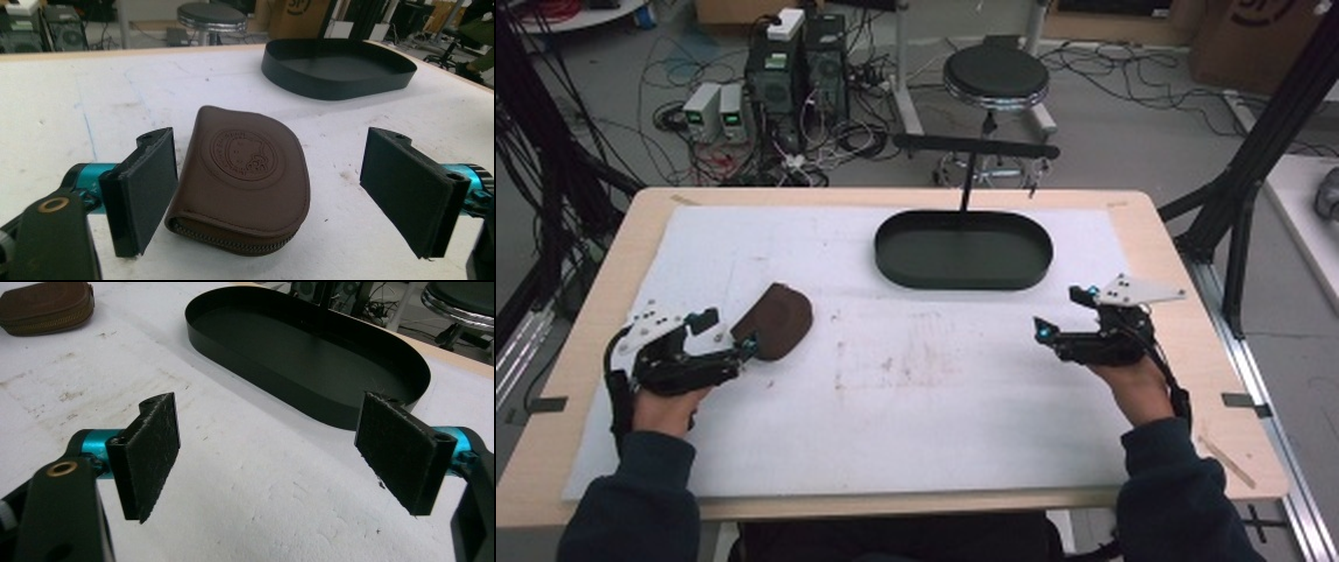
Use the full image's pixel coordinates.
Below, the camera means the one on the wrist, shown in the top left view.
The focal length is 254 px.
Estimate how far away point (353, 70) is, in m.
0.46
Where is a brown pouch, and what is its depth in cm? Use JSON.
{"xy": [245, 180], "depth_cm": 16.0}
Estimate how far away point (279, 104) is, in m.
0.31
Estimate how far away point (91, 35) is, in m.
1.90
